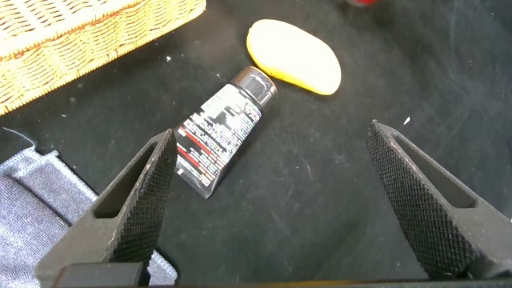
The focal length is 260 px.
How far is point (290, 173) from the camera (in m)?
0.283
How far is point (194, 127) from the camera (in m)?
0.250
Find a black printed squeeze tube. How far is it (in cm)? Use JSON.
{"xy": [212, 133], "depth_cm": 25.0}
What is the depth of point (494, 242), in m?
0.067
